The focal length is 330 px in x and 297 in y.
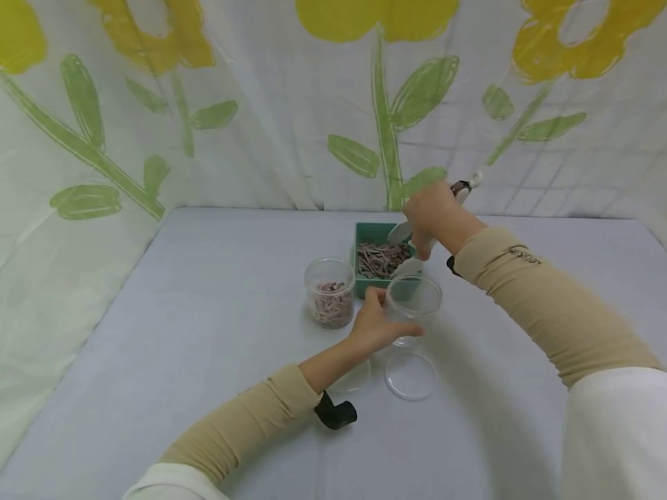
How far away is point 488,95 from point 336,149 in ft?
0.837

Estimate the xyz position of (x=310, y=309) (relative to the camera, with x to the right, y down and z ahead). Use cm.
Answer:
(-3.7, 10.5, 52.3)

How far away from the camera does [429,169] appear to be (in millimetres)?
618

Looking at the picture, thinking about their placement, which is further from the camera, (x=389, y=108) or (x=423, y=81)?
(x=389, y=108)

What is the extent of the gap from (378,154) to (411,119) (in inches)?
3.37

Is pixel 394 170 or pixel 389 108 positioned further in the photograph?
pixel 394 170

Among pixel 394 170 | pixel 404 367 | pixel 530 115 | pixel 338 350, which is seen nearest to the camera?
pixel 338 350

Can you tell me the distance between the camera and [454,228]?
358mm

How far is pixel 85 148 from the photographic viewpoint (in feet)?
1.640

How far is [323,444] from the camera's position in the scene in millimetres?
416

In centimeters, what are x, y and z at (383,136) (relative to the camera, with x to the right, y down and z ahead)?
(8.9, -22.5, 59.0)

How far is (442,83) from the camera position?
0.496 m

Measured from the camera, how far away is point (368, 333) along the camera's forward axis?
39.7 centimetres

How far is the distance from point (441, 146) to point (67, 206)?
0.610 m

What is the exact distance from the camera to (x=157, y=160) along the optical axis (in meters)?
0.634

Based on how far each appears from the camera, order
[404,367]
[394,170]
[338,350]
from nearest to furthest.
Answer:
[338,350] → [404,367] → [394,170]

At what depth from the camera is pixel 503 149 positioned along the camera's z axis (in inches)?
22.73

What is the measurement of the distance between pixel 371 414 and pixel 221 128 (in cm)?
55.6

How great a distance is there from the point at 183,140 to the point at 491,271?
56.1cm

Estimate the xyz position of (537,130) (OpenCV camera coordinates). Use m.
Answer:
(0.335, -0.218, 0.548)

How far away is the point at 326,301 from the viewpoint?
0.526 meters

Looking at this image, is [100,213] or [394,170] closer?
[100,213]

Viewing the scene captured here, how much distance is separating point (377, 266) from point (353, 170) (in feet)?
0.683
